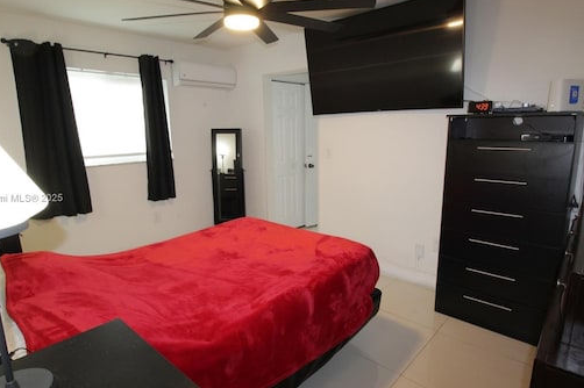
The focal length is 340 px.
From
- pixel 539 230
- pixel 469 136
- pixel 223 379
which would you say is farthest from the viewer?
pixel 469 136

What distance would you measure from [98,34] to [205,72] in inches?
45.8

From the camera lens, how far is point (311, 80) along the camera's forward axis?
3573 millimetres

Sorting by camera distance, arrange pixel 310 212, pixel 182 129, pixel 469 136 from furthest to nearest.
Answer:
pixel 310 212, pixel 182 129, pixel 469 136

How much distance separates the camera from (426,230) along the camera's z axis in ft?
10.4

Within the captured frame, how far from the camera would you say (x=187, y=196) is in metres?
4.28

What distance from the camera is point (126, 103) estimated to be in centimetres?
372

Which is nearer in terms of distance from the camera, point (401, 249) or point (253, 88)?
point (401, 249)

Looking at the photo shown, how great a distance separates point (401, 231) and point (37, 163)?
11.5 feet

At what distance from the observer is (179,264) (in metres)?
2.11

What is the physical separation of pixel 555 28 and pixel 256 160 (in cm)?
323

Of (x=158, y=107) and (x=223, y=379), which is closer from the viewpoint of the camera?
(x=223, y=379)

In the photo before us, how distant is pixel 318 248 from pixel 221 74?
295 cm

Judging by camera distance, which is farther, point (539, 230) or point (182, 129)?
point (182, 129)

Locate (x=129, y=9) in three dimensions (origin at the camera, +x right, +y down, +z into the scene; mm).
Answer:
(-1419, -1606, 2937)

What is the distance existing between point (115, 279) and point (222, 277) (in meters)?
0.59

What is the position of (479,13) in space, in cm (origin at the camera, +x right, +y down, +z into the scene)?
(147, -142, 269)

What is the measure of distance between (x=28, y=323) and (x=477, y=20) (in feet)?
11.3

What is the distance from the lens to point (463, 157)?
2449mm

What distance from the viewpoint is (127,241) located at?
150 inches

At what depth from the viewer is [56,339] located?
4.16ft

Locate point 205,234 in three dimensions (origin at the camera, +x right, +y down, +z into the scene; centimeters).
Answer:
(-68, 32, 262)

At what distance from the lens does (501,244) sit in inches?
92.9
